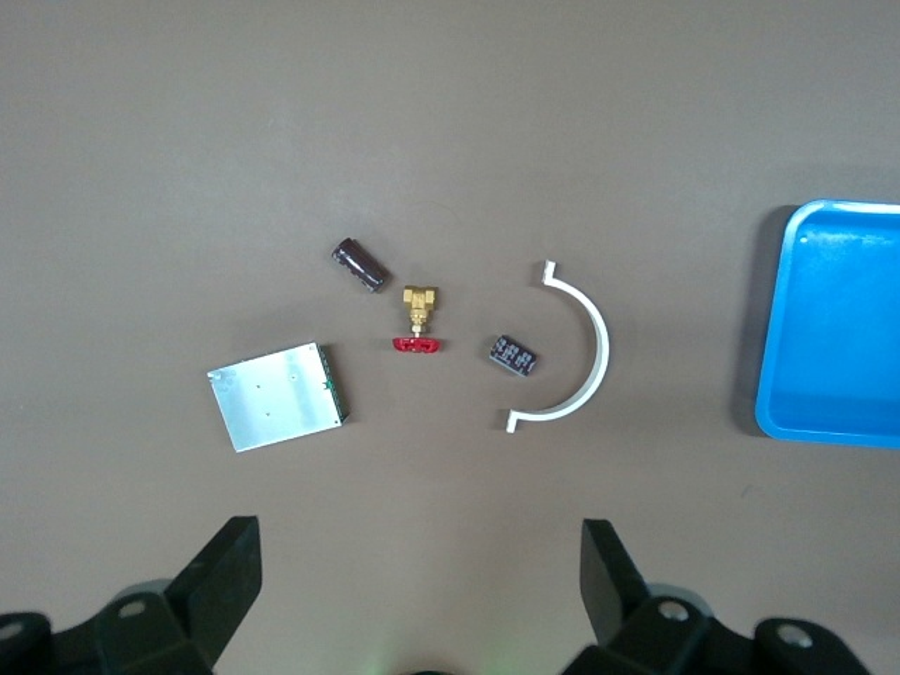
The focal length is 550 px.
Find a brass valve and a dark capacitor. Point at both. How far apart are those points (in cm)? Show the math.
Brass valve: pixel (418, 318), depth ≈ 60.4 cm
Dark capacitor: pixel (360, 265), depth ≈ 59.5 cm
Offset in the image plane ≈ 8.5 cm
Depth offset = 60.4 − 59.5 = 0.9 cm
Distance = √(offset in the image plane² + depth offset²) = √(8.5² + 0.9²) = 8.5 cm
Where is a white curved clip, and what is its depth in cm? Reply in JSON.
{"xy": [603, 350], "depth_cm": 60.7}
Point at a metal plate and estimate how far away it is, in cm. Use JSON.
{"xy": [276, 395], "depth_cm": 61.1}
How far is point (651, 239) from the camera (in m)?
0.609
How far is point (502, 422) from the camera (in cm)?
64.8
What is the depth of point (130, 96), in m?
0.598
